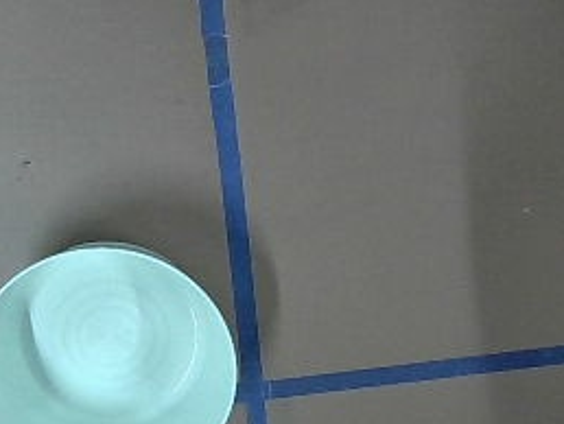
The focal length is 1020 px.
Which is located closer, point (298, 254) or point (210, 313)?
point (210, 313)

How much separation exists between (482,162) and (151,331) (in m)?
0.175

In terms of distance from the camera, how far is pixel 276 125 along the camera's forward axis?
46.6cm

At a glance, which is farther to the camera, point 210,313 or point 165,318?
point 165,318

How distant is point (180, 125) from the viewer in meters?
0.462

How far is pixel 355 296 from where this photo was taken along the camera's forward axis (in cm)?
49.3

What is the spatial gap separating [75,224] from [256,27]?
0.406 ft

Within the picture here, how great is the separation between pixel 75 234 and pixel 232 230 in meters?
0.074

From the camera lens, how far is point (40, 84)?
450 mm

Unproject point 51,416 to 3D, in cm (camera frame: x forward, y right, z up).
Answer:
(48.2, -11.0, -9.8)

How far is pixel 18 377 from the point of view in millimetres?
473

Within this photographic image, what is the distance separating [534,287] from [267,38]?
177 mm

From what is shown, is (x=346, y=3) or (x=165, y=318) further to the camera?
(x=165, y=318)

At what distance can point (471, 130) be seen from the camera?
1.560 ft

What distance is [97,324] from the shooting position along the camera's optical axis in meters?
0.483

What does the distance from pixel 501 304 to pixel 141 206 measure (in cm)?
18.1

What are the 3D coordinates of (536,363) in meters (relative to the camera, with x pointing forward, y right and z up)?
(0.513, 0.125, -0.075)

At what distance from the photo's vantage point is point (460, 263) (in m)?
0.494

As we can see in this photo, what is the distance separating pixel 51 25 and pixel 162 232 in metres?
0.108

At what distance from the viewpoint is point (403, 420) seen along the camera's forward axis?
515 mm

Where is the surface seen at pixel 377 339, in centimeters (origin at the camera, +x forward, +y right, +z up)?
(50.1, 4.6, -6.2)
